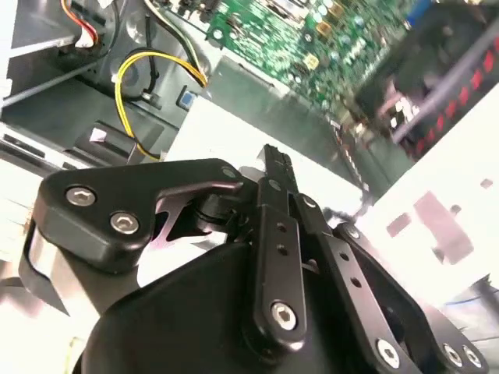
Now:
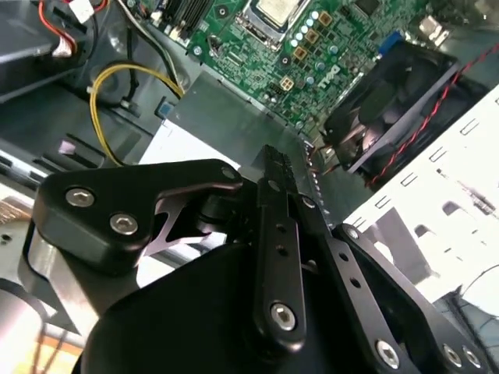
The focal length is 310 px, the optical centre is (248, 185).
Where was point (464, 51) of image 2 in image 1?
out of view
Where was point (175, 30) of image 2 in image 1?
[195, 14]
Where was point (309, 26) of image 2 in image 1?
[333, 0]
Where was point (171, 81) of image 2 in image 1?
[193, 67]
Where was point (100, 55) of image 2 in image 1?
[120, 47]
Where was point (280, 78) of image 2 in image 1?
[303, 57]
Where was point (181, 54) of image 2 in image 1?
[201, 39]
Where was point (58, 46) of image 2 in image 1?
[80, 36]
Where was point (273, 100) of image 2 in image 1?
[297, 80]
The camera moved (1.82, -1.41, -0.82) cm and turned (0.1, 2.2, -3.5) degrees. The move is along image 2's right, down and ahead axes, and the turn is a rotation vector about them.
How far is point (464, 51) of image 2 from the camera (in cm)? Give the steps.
Same point in image 1: out of view, so can't triangulate
Depth by eye ≈ 22.1 cm
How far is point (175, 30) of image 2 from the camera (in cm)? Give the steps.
Same point in image 1: (195, 14)
Lens distortion: small
Without the rotation = (195, 14) rotated by (-0.1, -2.2, 3.5) degrees = (193, 10)
Shift in y = 10 - 30 = -20 px
Pixels from centre = 10 - 185 = -175 px
Depth = (focal length × move down - pixels from centre × move ahead) / shift = (310 × (-1.41) - (-175) × (-0.82)) / (-20) = (-437.1 - 143.5) / (-20) = -580.6 / (-20) = 29.0 cm
